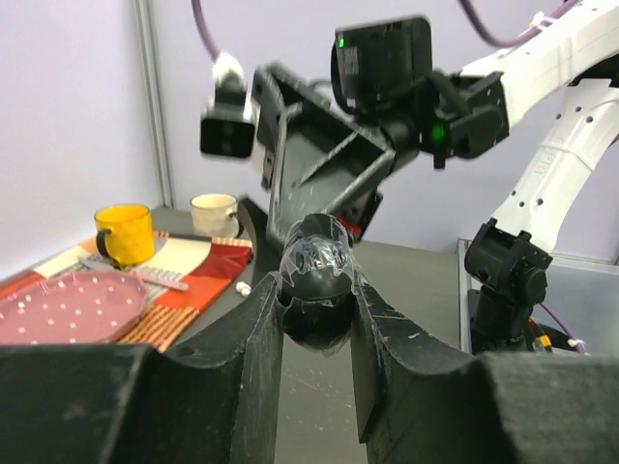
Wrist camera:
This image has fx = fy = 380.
At what distance from the camera does the surface at [443, 196] appear?
[A] 35.4 cm [B] 77.1 cm [C] 167.9 cm [D] 365.8 cm
B
please estimate depth for the surface at [394, 22]
[A] 51.8 cm [B] 25.8 cm [C] 36.5 cm [D] 18.2 cm
B
Tell me whether the surface at [121, 320] is closer to the camera than the surface at [370, 349].
[A] Yes [B] No
B
Which one is farther, camera-wise: the surface at [487, 226] or the surface at [430, 94]?
[A] the surface at [430, 94] [B] the surface at [487, 226]
B
